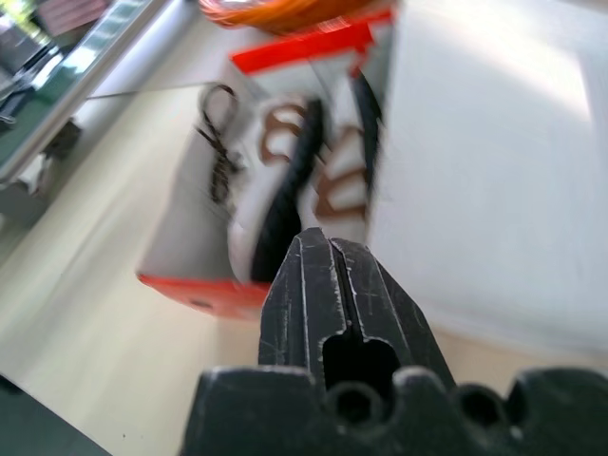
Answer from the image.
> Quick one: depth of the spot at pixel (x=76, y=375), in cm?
27.4 centimeters.
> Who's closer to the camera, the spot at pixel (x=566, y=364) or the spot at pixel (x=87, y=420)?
The spot at pixel (x=566, y=364).
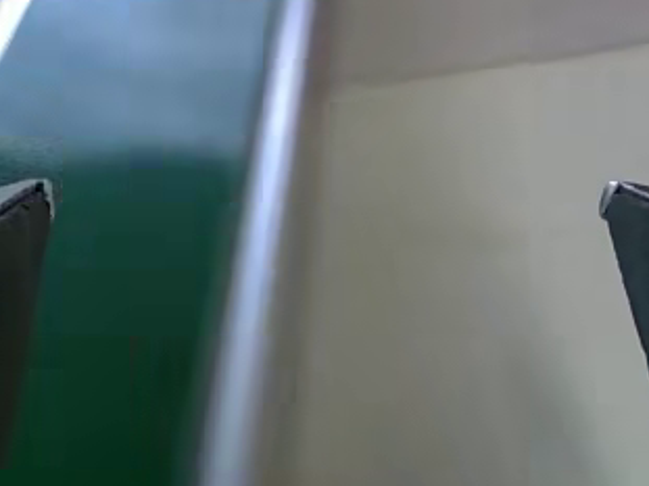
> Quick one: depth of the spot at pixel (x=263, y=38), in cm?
20.3 centimeters.
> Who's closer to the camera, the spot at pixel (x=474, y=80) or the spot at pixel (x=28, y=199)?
The spot at pixel (x=28, y=199).
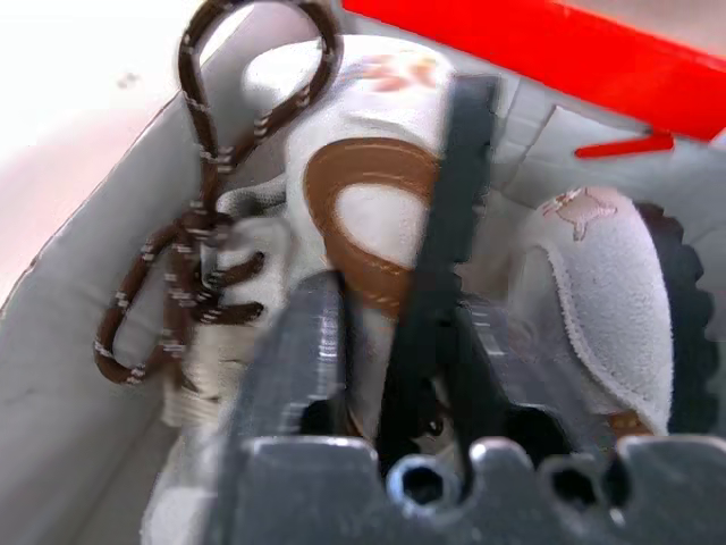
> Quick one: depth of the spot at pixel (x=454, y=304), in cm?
8.1 centimeters.
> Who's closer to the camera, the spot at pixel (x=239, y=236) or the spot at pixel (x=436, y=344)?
The spot at pixel (x=436, y=344).
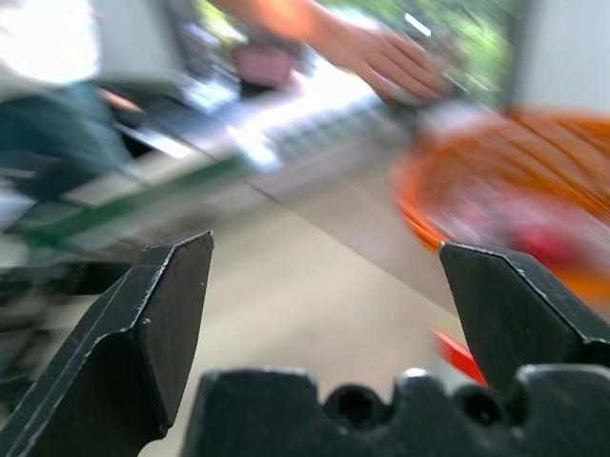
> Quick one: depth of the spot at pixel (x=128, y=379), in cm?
6.1 centimeters.
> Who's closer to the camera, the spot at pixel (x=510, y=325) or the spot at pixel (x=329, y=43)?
The spot at pixel (x=510, y=325).
